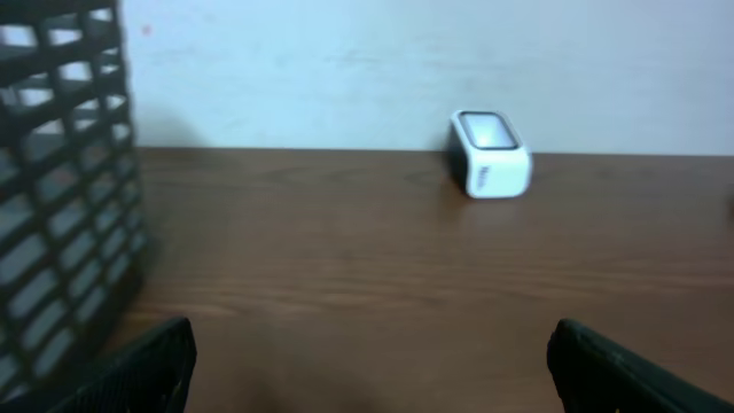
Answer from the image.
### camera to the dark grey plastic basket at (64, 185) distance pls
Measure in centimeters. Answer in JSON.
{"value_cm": 21.1}

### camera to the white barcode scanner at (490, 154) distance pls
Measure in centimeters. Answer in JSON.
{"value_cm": 48.8}

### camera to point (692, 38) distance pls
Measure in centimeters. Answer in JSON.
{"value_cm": 60.3}

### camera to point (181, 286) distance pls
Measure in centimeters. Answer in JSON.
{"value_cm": 33.4}

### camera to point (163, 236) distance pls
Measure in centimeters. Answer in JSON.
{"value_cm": 39.2}

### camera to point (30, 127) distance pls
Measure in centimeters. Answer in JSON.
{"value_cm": 18.3}

